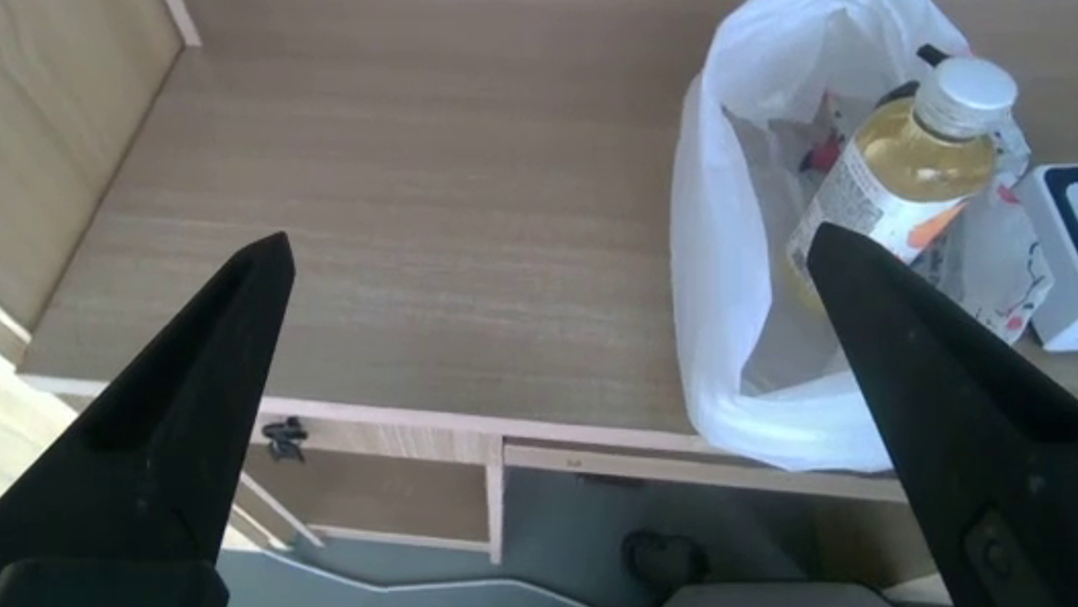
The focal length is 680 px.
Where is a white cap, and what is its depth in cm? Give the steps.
Location: (968, 86)
Edge pixels: (965, 58), (965, 137)
Apparent size = 137 - 58 = 79 px
True size ~ 3.9 cm
Depth = focal length * true size / apparent size = 680 * 3.9 / 79 = 33.6 cm
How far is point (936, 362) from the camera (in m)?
0.093
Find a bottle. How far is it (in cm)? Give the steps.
Location: (915, 164)
Edge pixels: (855, 136), (945, 225)
Apparent size = sqrt((945 - 855)**2 + (225 - 136)**2) = 127 px
True size ~ 6.7 cm
Depth = focal length * true size / apparent size = 680 * 6.7 / 127 = 35.9 cm
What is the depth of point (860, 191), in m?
0.369
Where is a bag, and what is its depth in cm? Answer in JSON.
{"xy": [827, 33], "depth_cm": 47.7}
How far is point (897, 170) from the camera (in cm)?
34.7
